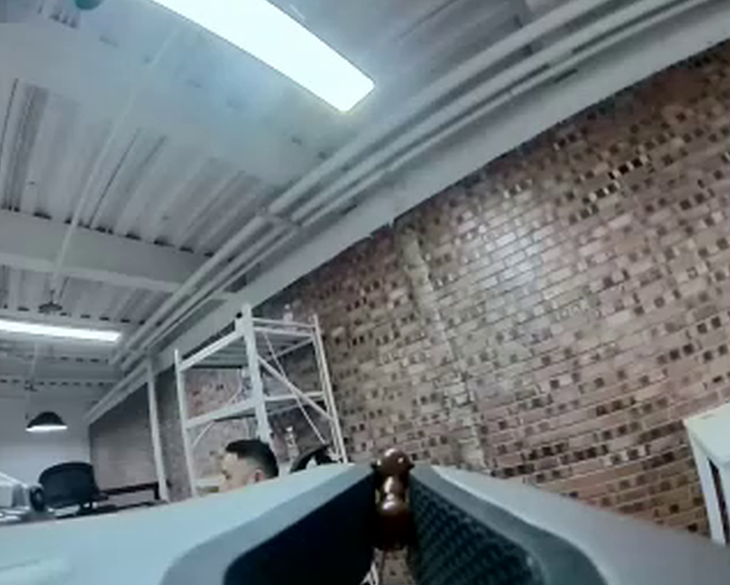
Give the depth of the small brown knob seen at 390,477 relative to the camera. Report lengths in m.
0.10 m
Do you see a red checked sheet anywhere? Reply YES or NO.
NO
